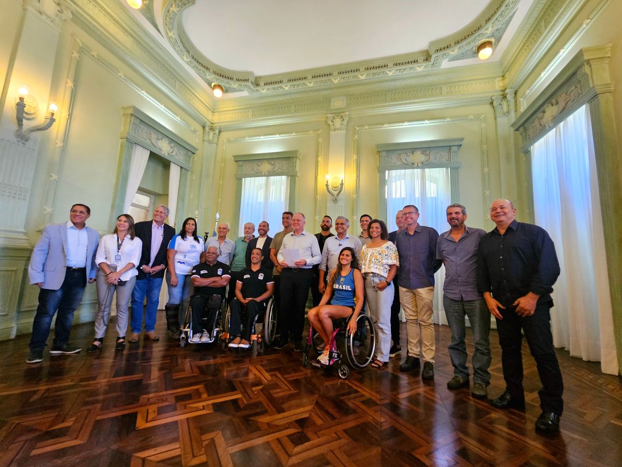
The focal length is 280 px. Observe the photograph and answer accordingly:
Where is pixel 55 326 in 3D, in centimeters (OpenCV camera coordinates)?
(-225, 82, 246)

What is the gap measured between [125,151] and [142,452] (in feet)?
14.4

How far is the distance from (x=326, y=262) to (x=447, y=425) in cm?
184

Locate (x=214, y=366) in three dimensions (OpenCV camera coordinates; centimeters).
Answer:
(-81, 112, 235)

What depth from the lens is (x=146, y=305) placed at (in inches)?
120

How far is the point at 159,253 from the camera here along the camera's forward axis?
3150 mm

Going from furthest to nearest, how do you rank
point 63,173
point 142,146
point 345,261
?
point 142,146 → point 63,173 → point 345,261

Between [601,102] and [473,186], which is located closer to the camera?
[601,102]

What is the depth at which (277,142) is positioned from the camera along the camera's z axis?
20.0 ft

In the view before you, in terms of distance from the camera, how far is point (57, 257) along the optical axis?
2.46 meters

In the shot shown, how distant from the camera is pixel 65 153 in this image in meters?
3.64

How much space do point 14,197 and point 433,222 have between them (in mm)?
5692

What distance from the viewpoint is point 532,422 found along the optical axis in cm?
164

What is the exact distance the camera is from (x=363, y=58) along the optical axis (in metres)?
5.11

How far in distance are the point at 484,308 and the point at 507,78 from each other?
4.84 meters

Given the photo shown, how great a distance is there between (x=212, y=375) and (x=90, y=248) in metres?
1.74

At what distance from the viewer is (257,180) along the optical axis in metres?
6.05

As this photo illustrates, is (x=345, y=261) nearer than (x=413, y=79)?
Yes

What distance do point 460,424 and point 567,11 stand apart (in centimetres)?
475

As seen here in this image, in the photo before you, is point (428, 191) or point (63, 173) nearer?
point (63, 173)

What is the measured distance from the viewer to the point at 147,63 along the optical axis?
4.80 m

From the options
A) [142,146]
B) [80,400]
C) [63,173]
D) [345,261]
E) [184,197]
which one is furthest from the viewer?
[184,197]

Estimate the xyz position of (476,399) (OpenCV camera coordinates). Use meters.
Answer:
(1.15, 1.15, 1.93)
